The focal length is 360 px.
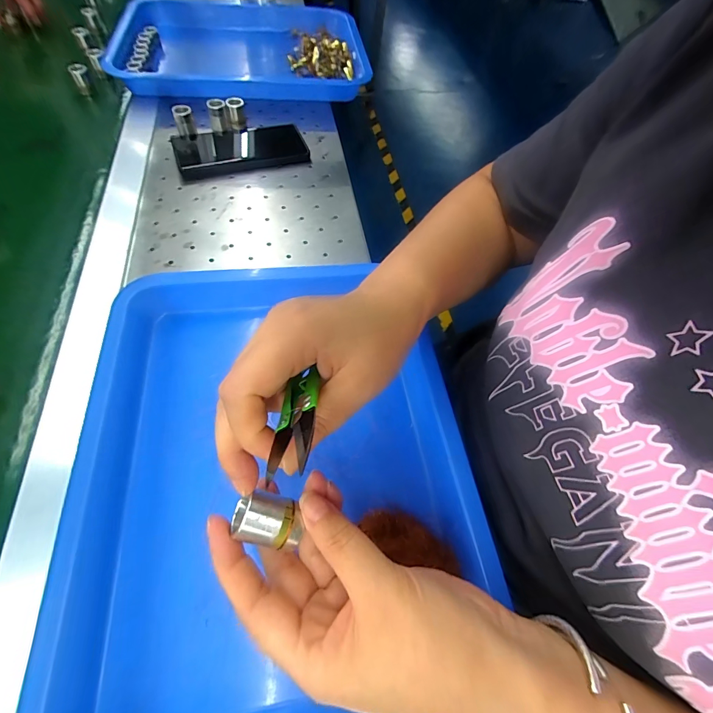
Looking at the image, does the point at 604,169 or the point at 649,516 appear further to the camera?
the point at 604,169

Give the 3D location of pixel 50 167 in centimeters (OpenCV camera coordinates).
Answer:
(-38.7, -24.0, 44.9)

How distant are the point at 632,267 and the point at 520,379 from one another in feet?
0.28

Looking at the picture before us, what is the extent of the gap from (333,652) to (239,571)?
5.0 cm

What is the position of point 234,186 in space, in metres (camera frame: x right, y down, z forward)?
(-0.146, -0.204, 0.426)

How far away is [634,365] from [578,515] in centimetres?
8.2

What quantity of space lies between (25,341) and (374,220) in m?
1.23

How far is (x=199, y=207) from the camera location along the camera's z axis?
40.6cm

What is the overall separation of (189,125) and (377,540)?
52.3 cm

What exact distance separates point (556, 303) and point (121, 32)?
0.71 meters

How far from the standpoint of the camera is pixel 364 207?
1.40m

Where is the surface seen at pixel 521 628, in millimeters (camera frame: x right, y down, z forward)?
(75, 123, 170)

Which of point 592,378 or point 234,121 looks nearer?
point 592,378

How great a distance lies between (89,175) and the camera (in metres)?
0.43

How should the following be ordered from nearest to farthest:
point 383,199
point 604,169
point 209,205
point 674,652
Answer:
point 674,652, point 604,169, point 209,205, point 383,199

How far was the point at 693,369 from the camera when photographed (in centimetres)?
16.3

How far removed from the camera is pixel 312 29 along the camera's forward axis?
663 millimetres

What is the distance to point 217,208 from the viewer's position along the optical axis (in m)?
0.41

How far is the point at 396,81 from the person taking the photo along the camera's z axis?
2059 mm

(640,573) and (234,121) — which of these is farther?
(234,121)

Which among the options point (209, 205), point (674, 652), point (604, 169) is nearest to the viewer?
point (674, 652)

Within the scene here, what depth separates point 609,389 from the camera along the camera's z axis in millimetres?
189

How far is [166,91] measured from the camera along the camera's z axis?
499 millimetres
